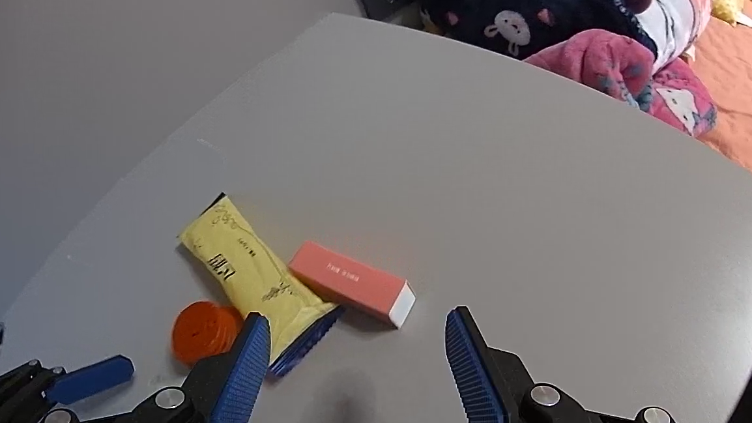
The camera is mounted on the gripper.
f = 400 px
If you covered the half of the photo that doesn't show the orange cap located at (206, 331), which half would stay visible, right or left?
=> left
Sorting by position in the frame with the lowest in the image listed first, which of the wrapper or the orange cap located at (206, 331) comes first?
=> the orange cap
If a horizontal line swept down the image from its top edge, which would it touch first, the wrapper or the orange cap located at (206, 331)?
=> the wrapper
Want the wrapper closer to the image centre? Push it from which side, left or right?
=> left
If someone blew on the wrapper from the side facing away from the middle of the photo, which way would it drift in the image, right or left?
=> right
